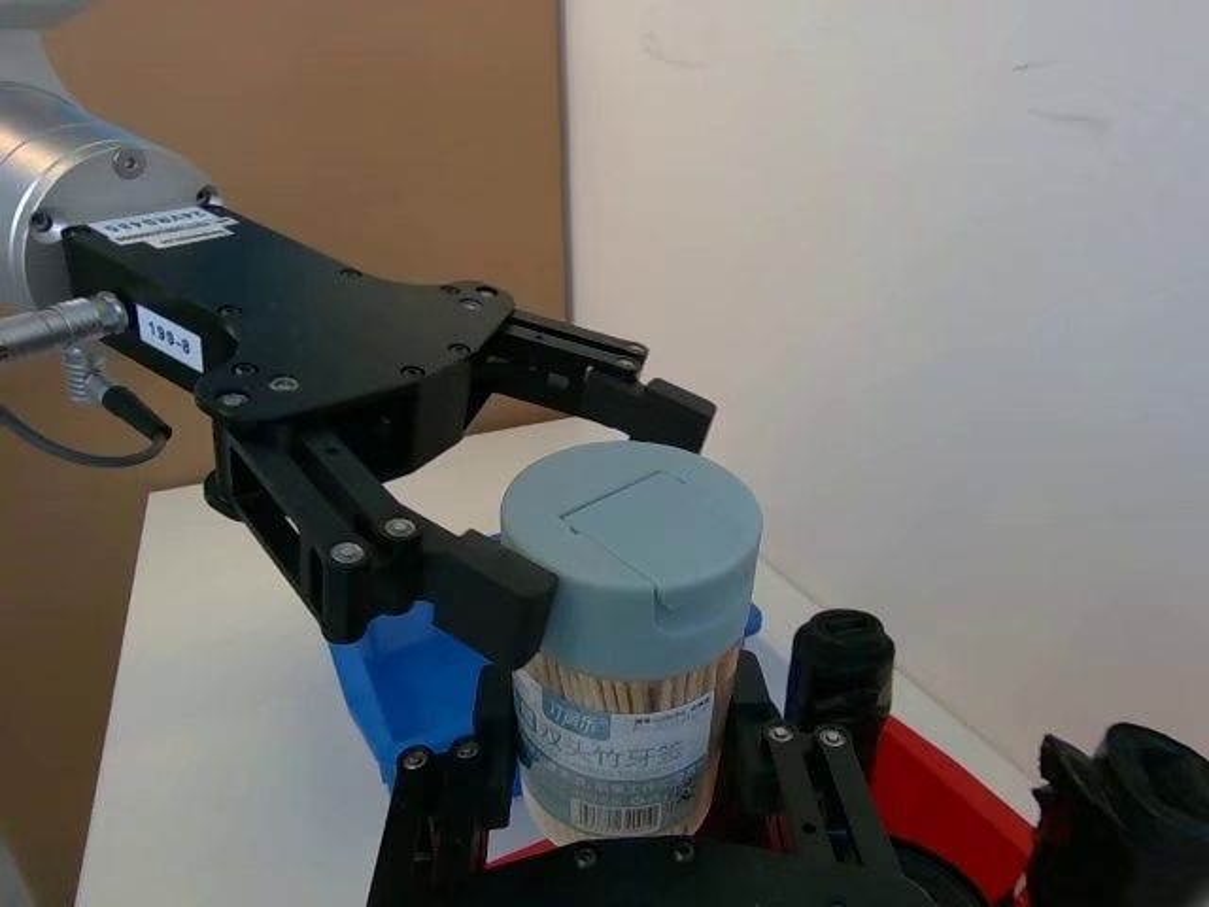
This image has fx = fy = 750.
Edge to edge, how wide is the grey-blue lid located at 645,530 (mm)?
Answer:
about 43 mm
